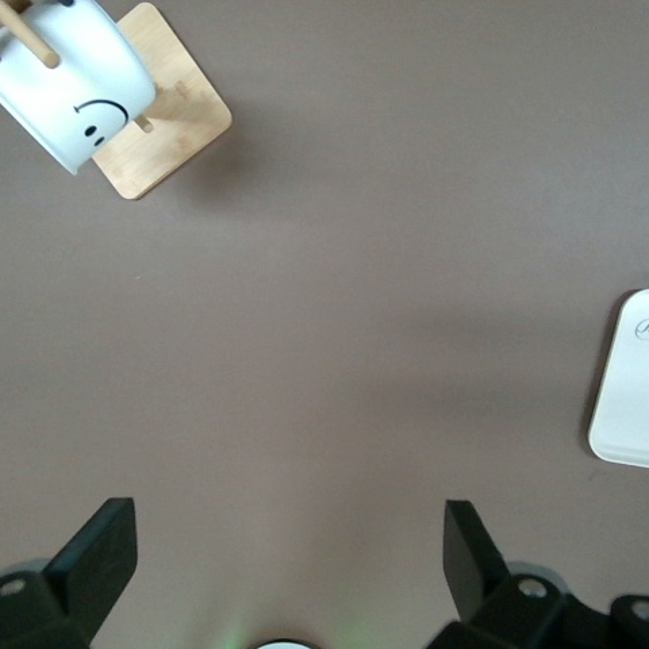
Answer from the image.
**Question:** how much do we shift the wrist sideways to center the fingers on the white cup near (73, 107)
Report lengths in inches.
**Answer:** Left: 5.7 inches

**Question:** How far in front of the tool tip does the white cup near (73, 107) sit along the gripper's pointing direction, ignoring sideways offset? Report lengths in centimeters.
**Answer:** 17.7 centimeters

